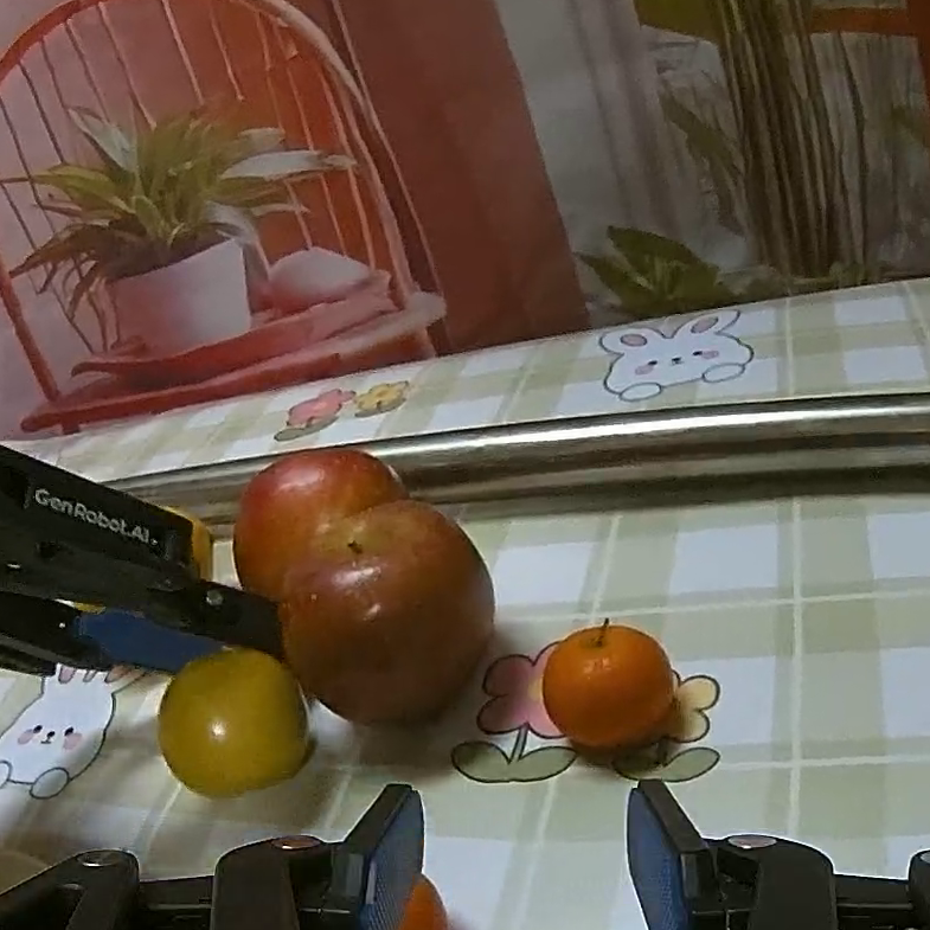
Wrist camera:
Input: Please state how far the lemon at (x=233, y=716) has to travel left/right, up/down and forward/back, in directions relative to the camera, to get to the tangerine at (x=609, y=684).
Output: 11 cm right, 1 cm up and 2 cm back.
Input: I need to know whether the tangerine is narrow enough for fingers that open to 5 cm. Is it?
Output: Yes.
